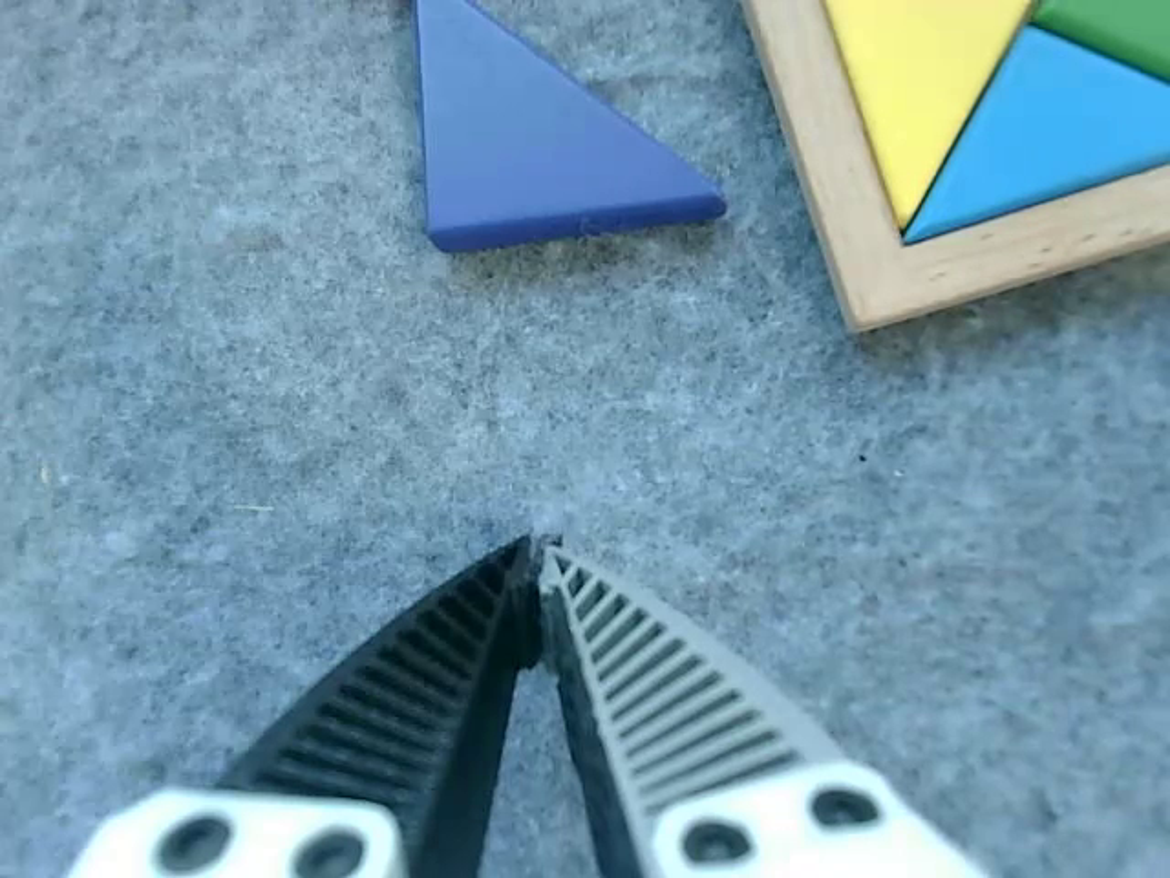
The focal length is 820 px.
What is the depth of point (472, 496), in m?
0.14
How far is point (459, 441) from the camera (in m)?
0.14
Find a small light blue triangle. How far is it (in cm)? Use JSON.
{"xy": [1070, 119], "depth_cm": 11.4}
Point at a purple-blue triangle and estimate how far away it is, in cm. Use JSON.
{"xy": [531, 160], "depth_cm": 12.9}
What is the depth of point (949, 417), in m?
0.12
